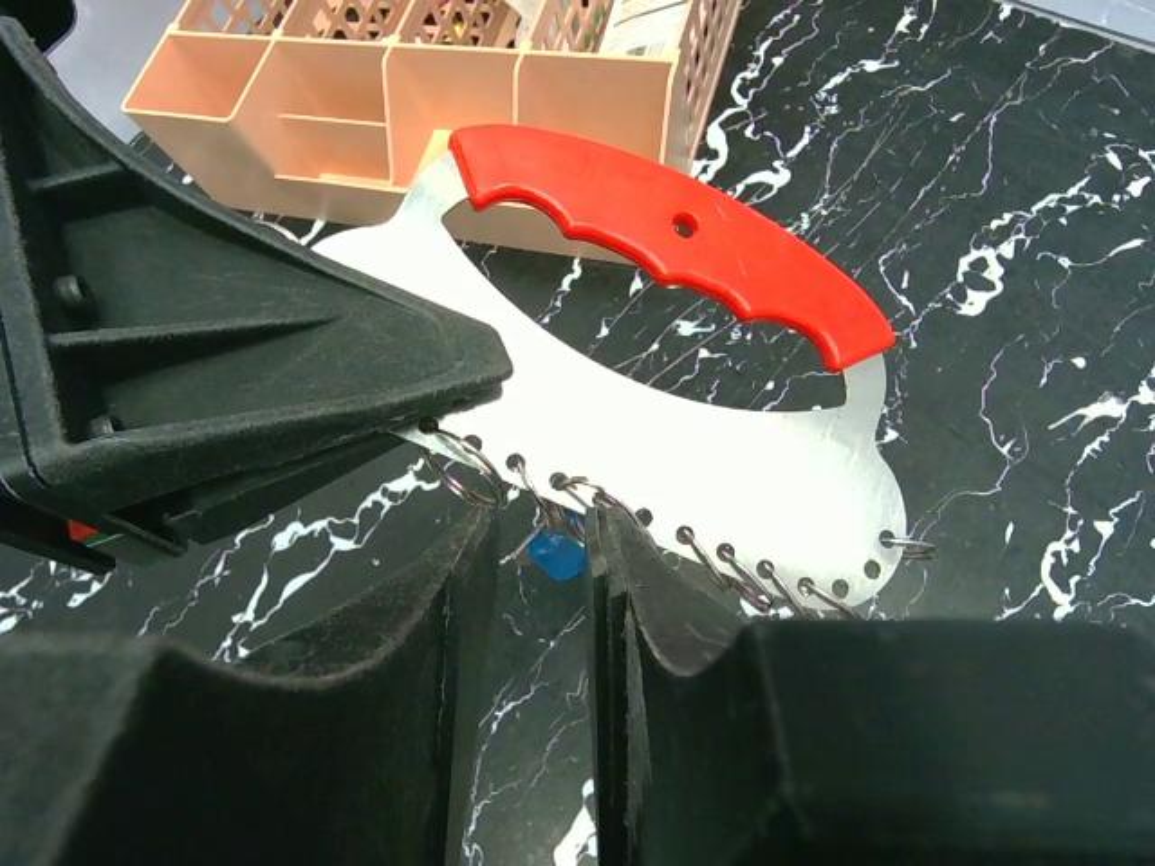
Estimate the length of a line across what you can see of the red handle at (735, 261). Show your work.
True span ≈ 11.4 cm
Endpoints: (454, 133), (894, 334)
Apparent span = √((894 − 454)² + (334 − 133)²) = 484 px
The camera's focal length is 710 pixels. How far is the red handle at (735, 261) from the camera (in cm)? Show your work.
Distance from the camera = focal length × true span / apparent span = 710 × 11.4 / 484 = 16.7 cm
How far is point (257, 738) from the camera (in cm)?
4.2
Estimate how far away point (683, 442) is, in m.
0.158
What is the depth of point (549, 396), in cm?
15.4
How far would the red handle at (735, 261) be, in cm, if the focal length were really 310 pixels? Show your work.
Distance from the camera = focal length × true span / apparent span = 310 × 11.4 / 484 = 7.3 cm
